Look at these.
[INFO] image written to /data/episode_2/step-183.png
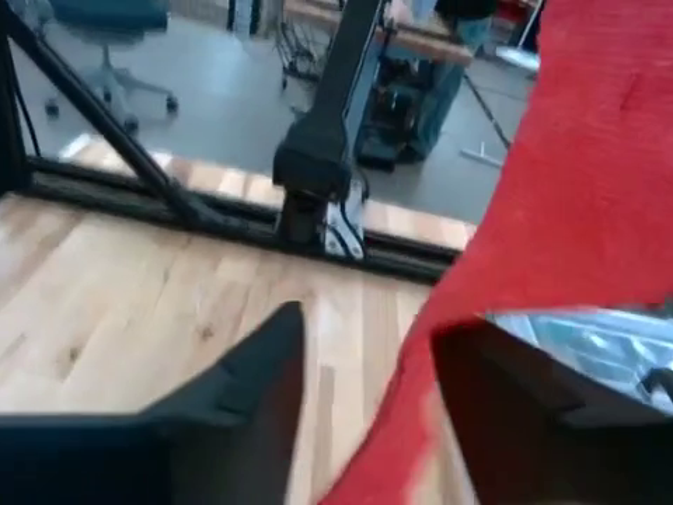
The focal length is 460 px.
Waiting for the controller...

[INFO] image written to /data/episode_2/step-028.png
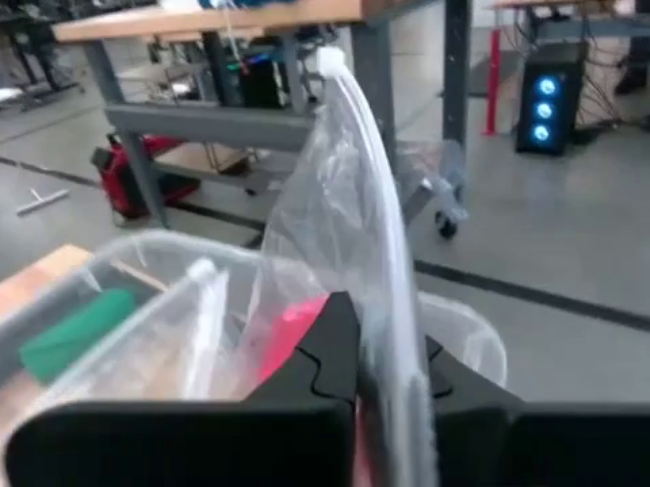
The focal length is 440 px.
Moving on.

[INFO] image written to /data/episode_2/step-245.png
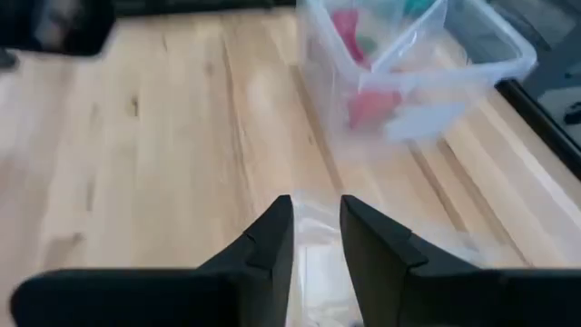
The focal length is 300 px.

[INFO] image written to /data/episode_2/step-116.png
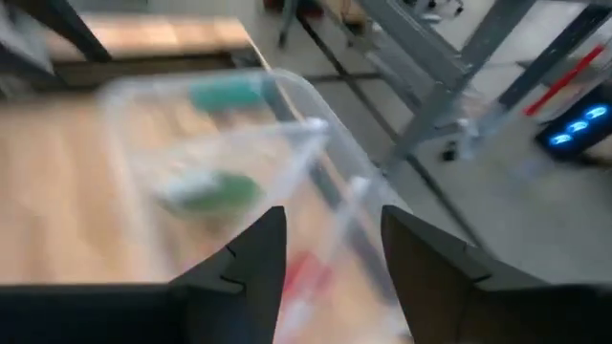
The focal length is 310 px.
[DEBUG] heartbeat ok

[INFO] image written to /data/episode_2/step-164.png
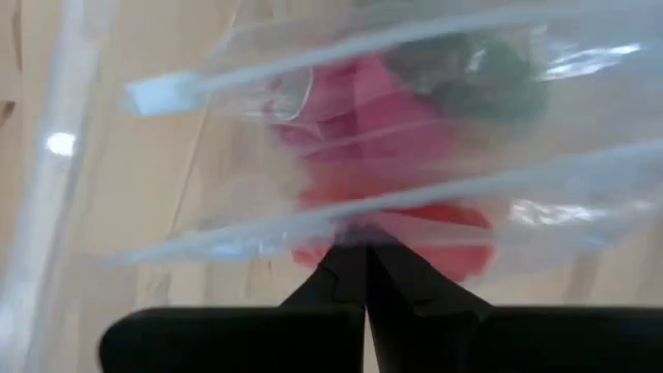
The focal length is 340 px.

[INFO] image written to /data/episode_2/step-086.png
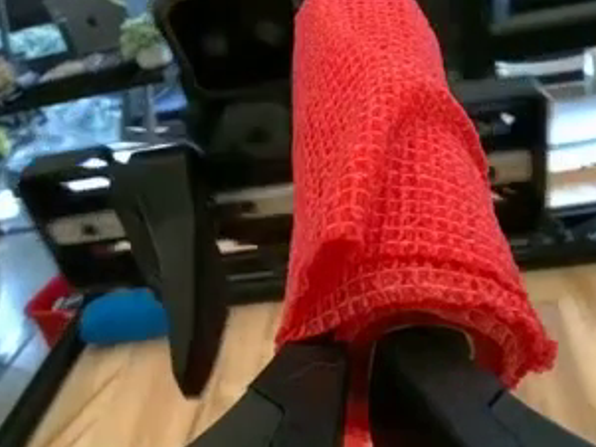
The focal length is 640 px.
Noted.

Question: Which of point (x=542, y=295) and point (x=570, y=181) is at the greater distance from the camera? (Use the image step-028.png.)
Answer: Point (x=570, y=181) is deeper.

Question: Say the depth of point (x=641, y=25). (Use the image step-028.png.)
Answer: Approximately 273.2 centimeters.

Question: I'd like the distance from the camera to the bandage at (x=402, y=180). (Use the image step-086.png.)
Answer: Roughly 11.4 centimeters from the viewpoint.

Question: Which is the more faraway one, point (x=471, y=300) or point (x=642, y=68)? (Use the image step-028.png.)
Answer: Point (x=642, y=68), it's more distant.

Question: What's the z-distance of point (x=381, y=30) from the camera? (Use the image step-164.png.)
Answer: It's roughly 18.6 centimeters from the lens.

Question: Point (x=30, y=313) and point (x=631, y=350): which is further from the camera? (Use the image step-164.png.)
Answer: Point (x=30, y=313) is deeper.

